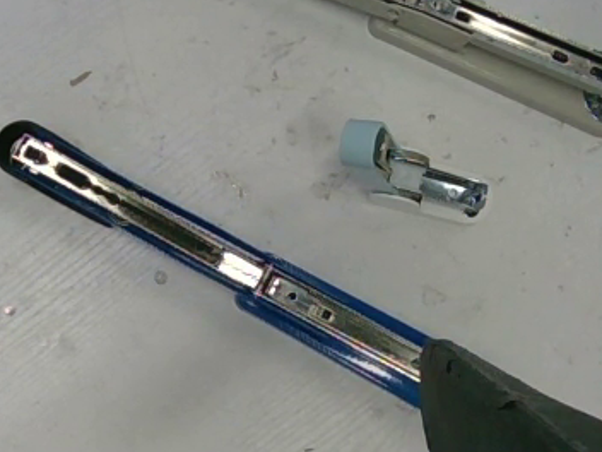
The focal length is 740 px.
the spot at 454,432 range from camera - 12.8 cm
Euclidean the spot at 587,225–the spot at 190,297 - 21.8 cm
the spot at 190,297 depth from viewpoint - 37.5 cm
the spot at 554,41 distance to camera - 39.8 cm
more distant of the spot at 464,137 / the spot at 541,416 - The spot at 464,137
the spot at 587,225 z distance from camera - 41.8 cm
